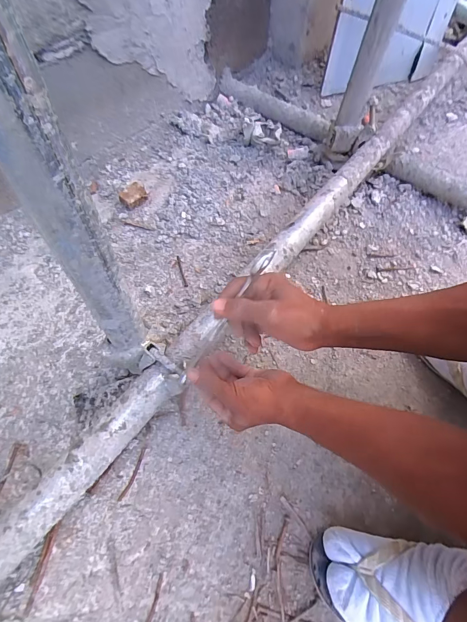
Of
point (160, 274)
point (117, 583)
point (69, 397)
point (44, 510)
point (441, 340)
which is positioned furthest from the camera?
point (160, 274)

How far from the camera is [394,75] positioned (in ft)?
3.35

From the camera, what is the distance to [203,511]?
1.498ft

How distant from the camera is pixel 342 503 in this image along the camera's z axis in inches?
18.52

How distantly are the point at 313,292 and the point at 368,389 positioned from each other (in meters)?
0.20

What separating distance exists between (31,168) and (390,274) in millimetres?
631

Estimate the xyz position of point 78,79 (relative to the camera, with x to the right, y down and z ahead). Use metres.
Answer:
(-0.274, -0.409, 0.597)

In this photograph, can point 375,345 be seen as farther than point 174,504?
No

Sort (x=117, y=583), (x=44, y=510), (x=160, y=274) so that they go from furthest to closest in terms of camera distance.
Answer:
1. (x=160, y=274)
2. (x=117, y=583)
3. (x=44, y=510)

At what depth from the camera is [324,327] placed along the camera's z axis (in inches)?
13.43

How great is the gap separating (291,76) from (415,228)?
2.016 feet

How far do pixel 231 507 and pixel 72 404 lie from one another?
0.28m

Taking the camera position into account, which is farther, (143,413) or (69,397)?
(69,397)

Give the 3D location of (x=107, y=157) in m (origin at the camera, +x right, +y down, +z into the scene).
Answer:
(-0.274, -0.333, 0.734)

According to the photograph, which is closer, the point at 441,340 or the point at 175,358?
the point at 441,340

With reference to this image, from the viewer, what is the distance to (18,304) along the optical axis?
0.59 meters

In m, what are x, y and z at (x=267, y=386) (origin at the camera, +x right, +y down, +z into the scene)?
(0.038, 0.086, 0.387)

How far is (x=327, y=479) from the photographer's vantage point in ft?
1.59

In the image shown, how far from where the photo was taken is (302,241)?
1.861ft

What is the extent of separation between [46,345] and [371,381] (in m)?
0.54

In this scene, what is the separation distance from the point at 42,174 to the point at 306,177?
670mm

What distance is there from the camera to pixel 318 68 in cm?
103.1

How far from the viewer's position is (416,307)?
0.33 m
